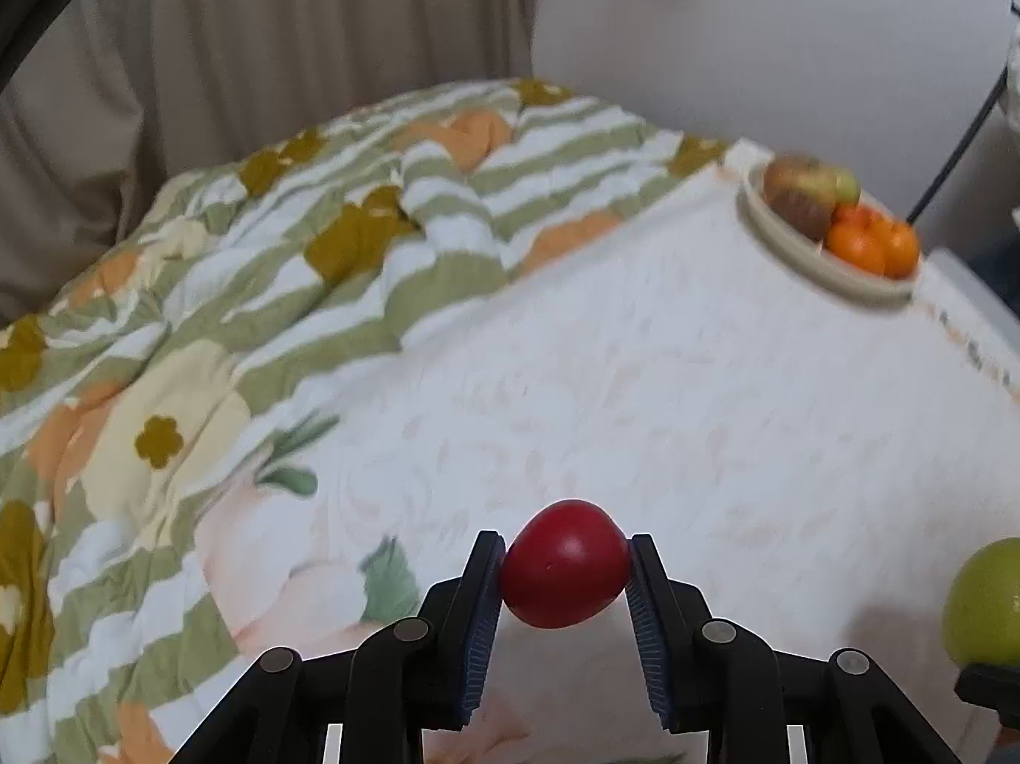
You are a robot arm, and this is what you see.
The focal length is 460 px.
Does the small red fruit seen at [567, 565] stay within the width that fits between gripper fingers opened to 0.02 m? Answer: No.
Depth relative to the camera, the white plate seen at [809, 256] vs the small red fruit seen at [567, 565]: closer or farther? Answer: farther
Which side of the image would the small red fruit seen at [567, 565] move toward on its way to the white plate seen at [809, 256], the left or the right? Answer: right
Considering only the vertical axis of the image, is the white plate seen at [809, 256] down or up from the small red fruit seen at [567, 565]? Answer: up
